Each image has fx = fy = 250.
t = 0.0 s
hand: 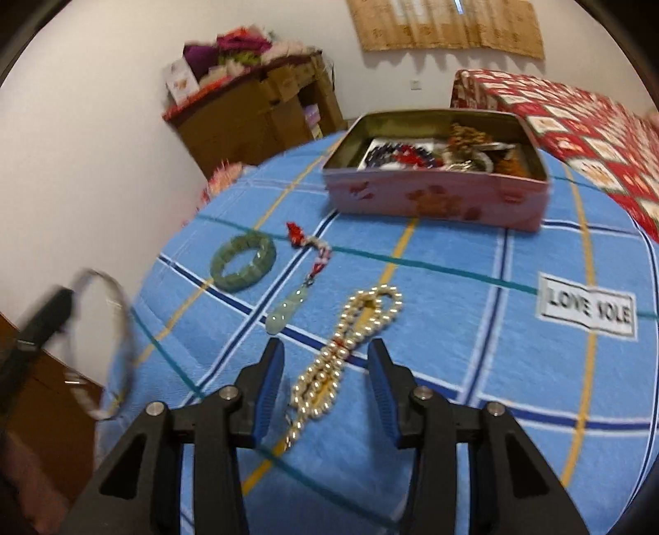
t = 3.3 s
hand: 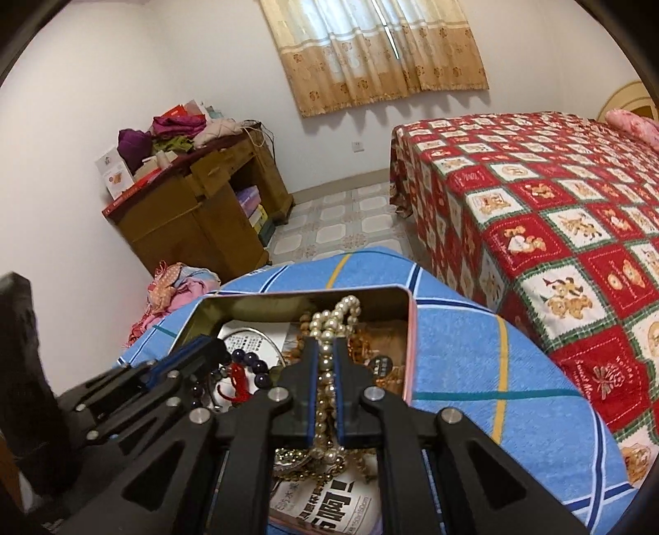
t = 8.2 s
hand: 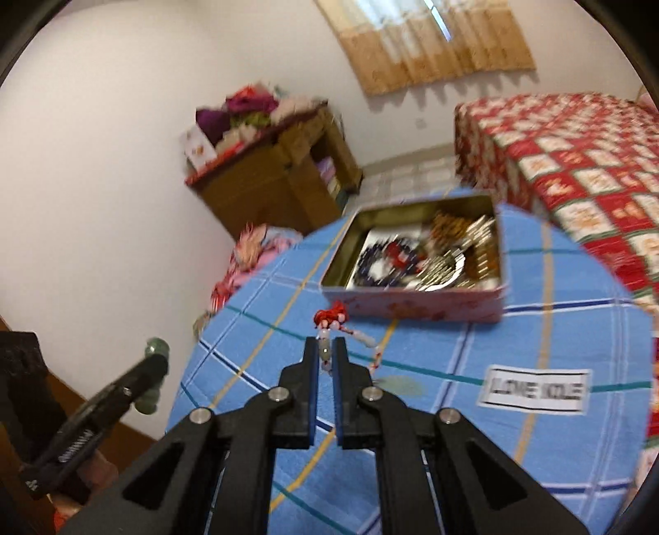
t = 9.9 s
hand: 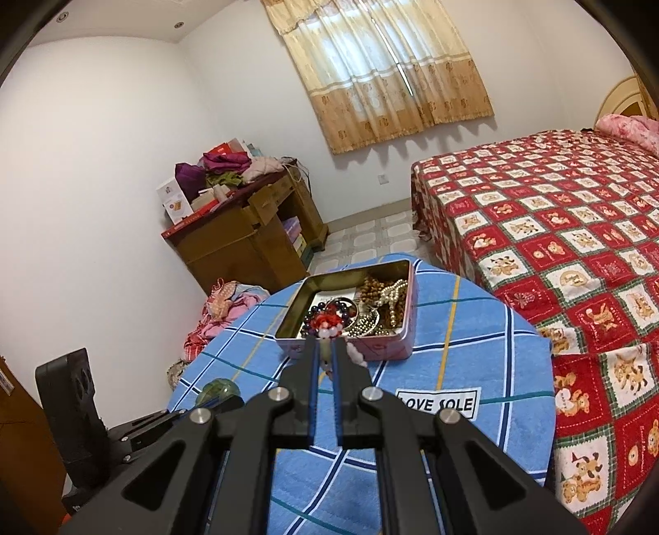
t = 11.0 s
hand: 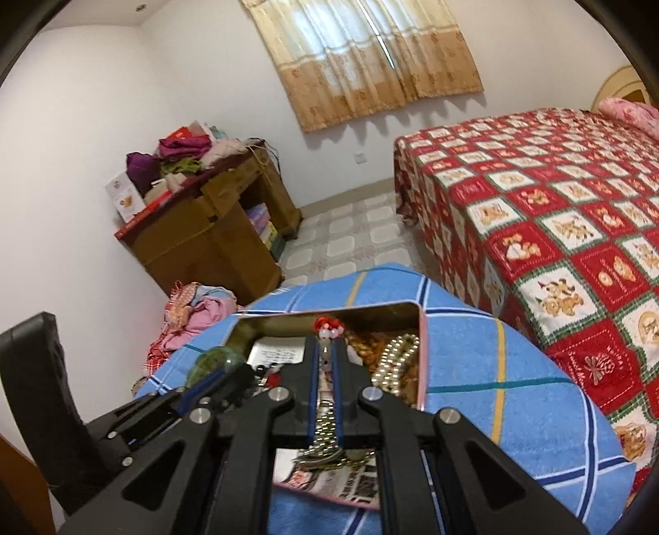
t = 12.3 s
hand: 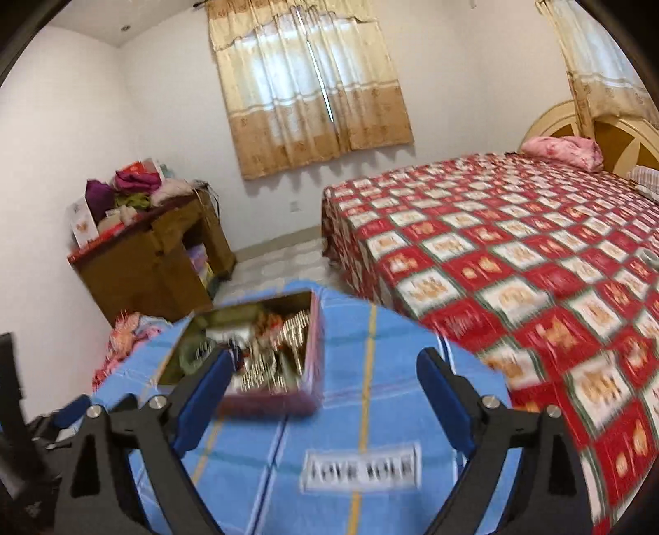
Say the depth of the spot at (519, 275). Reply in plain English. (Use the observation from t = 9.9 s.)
Roughly 30.8 centimetres.
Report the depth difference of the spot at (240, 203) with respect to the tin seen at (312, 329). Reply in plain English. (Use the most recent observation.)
Close to 179.1 centimetres.
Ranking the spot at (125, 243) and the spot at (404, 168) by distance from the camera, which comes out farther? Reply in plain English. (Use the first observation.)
The farther one is the spot at (125, 243).
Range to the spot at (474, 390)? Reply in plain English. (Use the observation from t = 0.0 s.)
The depth is 10.7 centimetres.
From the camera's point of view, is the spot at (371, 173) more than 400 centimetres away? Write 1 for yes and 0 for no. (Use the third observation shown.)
0
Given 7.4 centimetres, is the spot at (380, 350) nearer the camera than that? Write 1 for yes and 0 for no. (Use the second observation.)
0
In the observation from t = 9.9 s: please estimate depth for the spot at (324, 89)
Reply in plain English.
Looks like 162.2 centimetres.
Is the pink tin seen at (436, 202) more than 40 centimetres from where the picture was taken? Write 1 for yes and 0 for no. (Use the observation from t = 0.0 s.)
0
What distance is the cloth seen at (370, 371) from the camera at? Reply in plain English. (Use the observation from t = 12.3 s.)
Around 24.3 centimetres.
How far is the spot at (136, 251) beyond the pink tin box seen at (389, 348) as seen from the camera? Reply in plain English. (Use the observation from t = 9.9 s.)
81.9 centimetres more distance.
